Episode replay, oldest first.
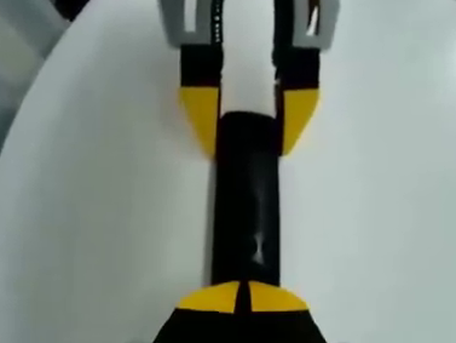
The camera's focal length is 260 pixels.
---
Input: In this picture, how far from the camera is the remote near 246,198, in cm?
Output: 14.3 centimeters
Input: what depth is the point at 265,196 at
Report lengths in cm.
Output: 14.5 centimeters
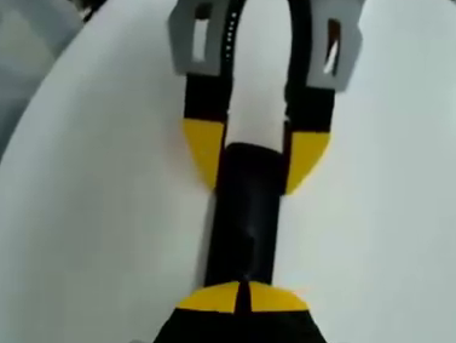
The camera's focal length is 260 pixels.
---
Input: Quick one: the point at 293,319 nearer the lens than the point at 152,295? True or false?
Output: True
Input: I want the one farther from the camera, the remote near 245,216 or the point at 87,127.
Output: The point at 87,127
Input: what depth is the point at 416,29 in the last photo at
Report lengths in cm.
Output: 25.9 centimeters
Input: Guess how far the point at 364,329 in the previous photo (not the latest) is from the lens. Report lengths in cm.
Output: 13.1 centimeters
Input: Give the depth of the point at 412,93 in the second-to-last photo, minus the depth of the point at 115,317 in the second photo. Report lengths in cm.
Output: 7.3 centimeters
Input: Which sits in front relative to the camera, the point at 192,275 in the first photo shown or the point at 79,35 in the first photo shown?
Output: The point at 192,275 in the first photo shown
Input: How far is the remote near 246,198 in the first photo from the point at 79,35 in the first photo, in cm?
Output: 23.1 centimeters
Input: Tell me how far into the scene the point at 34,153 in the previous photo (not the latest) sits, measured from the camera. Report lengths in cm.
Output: 15.8 centimeters
